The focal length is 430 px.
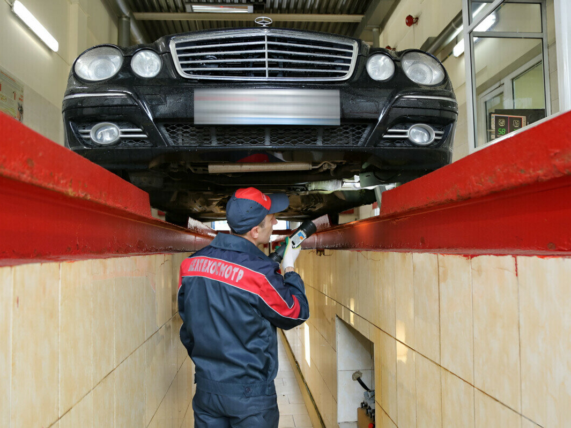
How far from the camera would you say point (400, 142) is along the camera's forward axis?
210 cm

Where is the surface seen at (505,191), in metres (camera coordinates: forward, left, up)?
(1.12, -0.57, 0.06)

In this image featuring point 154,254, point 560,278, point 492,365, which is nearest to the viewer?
point 560,278

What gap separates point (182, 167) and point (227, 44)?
2.22 feet

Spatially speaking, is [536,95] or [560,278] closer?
[560,278]

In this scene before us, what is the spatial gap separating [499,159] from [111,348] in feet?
3.96

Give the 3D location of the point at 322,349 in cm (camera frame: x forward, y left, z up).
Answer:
(380, -32, -119)

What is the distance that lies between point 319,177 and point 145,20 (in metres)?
6.56

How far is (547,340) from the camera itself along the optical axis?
0.83 metres

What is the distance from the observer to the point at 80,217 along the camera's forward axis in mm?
1288

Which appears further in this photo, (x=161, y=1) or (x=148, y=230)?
(x=161, y=1)

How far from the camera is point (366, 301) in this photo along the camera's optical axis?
2132mm

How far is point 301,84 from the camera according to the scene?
6.51 feet

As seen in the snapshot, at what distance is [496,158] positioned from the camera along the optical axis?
110 centimetres

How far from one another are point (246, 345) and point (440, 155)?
4.23 feet

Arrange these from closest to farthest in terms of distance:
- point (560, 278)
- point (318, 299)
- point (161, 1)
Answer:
1. point (560, 278)
2. point (318, 299)
3. point (161, 1)

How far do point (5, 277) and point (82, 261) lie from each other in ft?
1.08

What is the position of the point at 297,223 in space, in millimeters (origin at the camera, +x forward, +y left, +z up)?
(9645, -272, -215)

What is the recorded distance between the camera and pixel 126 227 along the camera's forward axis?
70.1 inches

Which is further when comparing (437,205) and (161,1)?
(161,1)

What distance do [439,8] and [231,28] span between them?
4.57 meters

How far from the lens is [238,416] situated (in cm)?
177

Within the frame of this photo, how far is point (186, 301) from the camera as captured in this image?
1.83m
